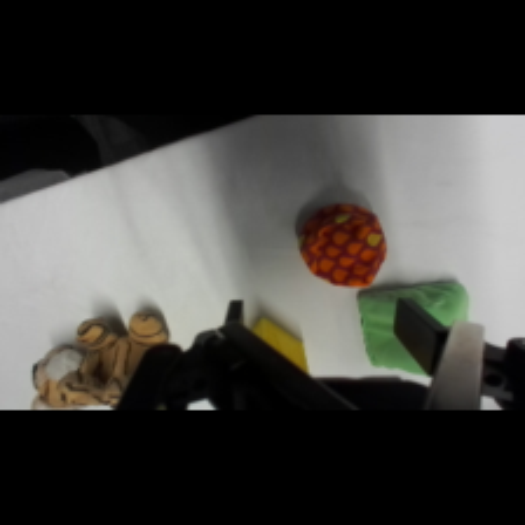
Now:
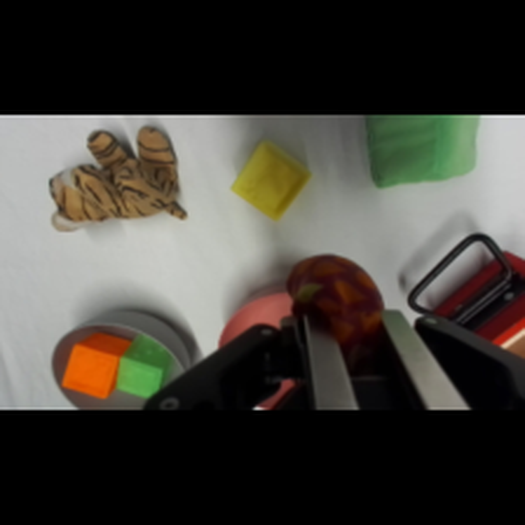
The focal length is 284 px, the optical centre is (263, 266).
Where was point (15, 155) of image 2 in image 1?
out of view
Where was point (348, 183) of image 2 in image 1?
[343, 356]
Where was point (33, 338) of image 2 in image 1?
out of view
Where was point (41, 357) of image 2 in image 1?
out of view
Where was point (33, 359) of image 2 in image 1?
out of view
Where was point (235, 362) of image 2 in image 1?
on the gripper
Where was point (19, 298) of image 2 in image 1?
out of view
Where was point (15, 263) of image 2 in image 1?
out of view
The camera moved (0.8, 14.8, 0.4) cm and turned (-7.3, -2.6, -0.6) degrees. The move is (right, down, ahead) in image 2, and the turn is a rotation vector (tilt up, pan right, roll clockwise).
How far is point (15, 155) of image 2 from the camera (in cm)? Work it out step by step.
In image 1: out of view, so can't triangulate
Depth by eye ≈ 32.2 cm
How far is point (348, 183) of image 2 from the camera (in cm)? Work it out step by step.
In image 1: (343, 356)
Lens distortion: small
Without the rotation = (343, 356) rotated by (7.3, 2.6, 0.6) degrees = (354, 319)
Parallax in y = 319 - 183 = 136 px
Pixels from centre = 319 - 266 = 53 px
Depth = (focal length × move down - pixels from centre × move ahead) / parallax = (284 × 14.8 - 53 × 0.4) / 136 = (4203.2 - 21.2) / 136 = 4182 / 136 = 30.8 cm
